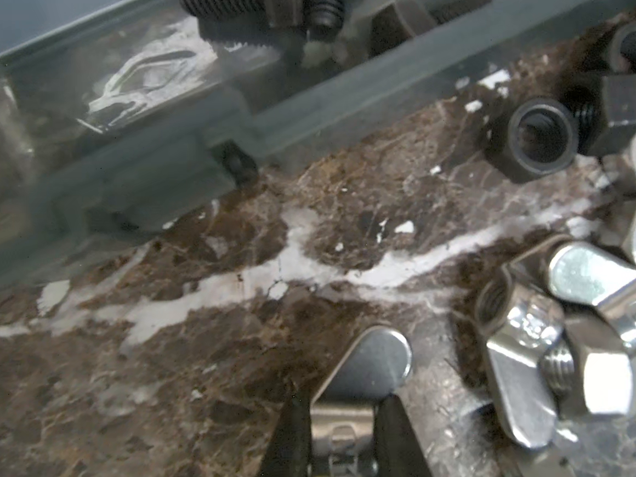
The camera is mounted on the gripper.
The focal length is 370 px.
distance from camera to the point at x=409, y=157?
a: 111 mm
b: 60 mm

a

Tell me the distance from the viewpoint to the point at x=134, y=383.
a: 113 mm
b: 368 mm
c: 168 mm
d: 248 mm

a

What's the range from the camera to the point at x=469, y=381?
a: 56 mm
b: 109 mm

b

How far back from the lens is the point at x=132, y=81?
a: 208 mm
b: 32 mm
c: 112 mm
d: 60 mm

c

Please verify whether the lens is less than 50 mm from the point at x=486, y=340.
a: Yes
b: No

b

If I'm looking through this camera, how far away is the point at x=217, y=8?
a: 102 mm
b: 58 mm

a

